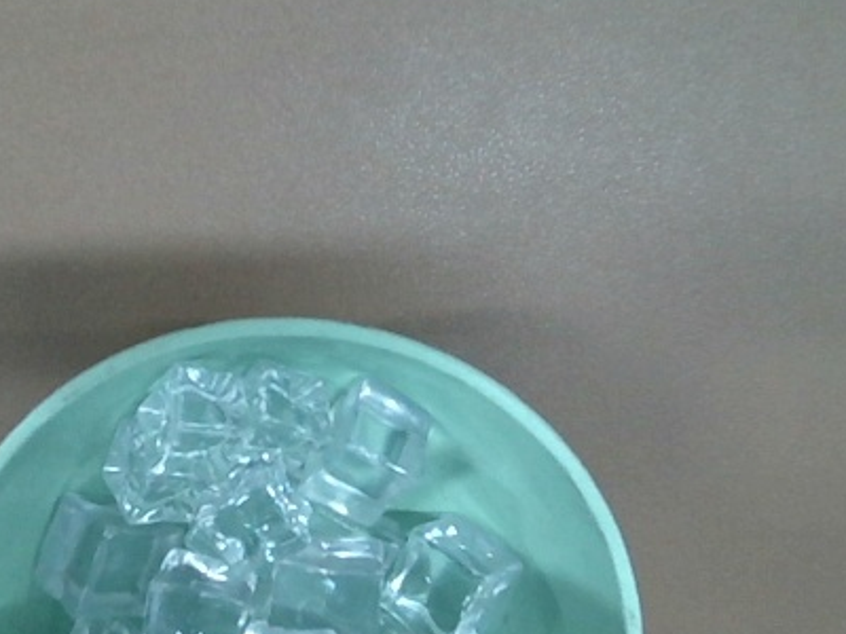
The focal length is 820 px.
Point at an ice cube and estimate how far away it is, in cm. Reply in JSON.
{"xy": [371, 461], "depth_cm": 18.5}
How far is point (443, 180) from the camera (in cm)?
18.9
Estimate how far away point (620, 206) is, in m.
0.190
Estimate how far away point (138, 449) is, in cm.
17.8
